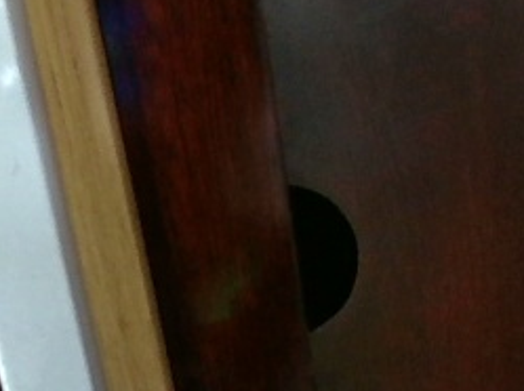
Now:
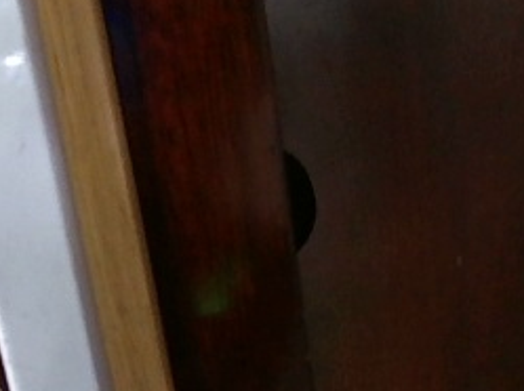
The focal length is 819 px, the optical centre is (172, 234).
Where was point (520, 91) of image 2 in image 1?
out of view
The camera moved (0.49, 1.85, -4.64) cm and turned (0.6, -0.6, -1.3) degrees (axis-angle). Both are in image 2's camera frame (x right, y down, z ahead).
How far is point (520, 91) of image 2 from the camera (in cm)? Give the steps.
In image 1: out of view, so can't triangulate
Depth by eye ≈ 24.7 cm
